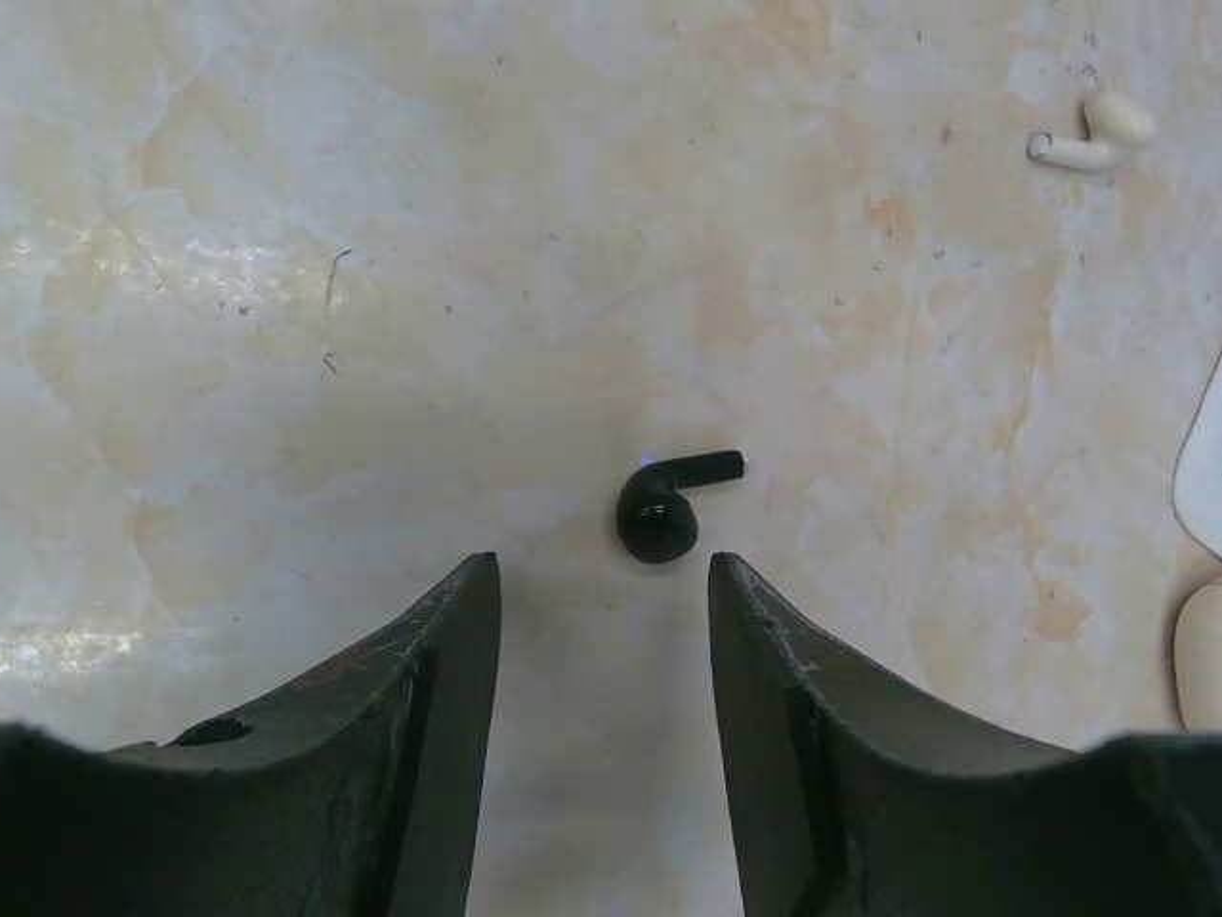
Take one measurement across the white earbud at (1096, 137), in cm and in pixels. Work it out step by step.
True size ≈ 2.4 cm
Opposite edges: (1055, 164), (1143, 107)
Size in the image = √((1143 - 1055)² + (164 - 107)²) = 105 px
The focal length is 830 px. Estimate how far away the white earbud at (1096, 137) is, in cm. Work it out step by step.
Distance = focal length × true size / size in the image = 830 × 2.4 / 105 = 19.0 cm
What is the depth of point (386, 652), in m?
0.099
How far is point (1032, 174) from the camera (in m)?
0.199
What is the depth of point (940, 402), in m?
0.194
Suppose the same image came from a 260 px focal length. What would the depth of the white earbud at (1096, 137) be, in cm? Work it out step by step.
Distance = focal length × true size / size in the image = 260 × 2.4 / 105 = 5.9 cm
